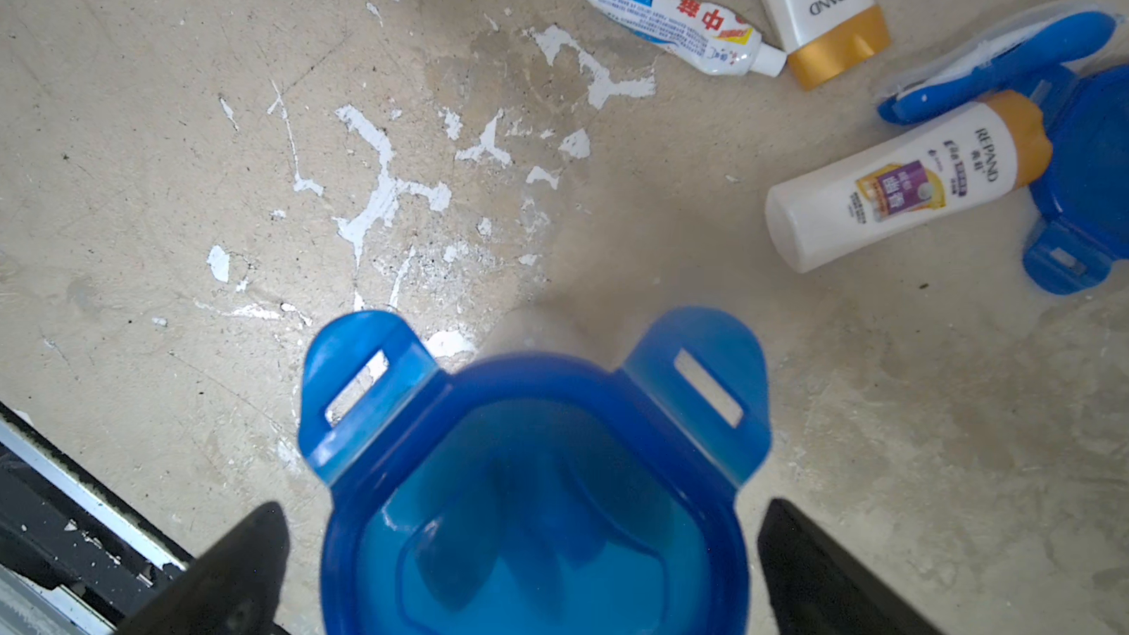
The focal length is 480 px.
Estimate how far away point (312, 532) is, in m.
0.247
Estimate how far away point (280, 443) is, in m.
0.246
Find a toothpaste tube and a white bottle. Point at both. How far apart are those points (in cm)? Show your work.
Toothpaste tube: at (695, 29), depth ≈ 22.1 cm
White bottle: at (981, 150), depth ≈ 20.8 cm
Difference in the image plane ≈ 13.3 cm
Depth difference = 22.1 - 20.8 = 1.3 cm
Straight-line distance = √(difference in the image plane² + depth difference²) = √(13.3² + 1.3²) = 13.4 cm
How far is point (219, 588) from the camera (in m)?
0.075
